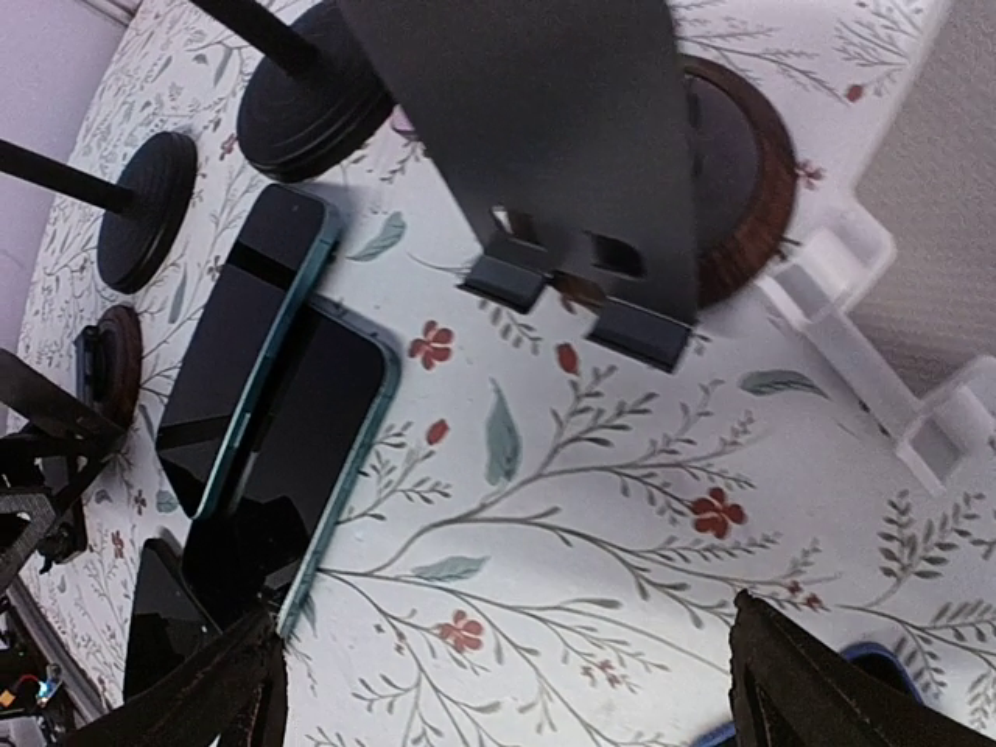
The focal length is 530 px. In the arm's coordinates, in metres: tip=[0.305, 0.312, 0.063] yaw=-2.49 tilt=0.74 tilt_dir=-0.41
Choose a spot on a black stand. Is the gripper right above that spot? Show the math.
Black stand: pixel (147, 201)
Where the gripper would land: (586, 583)
Gap right in the image ≈ -0.251 m
Gap up in the image ≈ 0.190 m
Image right, in the arm's axes = (cos(yaw), sin(yaw)) = (cos(-2.49), sin(-2.49)) = (-0.795, -0.606)
Image up, in the arm's axes = (-sin(yaw), cos(yaw)) = (0.606, -0.795)
Move = gap right · image right + gap up · image up = -0.251 · (-0.795, -0.606) + 0.190 · (0.606, -0.795) = (0.315, 0.001) m
Goal = tip + move = (0.305, 0.312) + (0.315, 0.001) = (0.620, 0.313) m
Length of the move = √(0.315² + 0.001²) = 0.315 m
Lined up (within 0.02 m)? 0.315 ≥ 0.02, so no
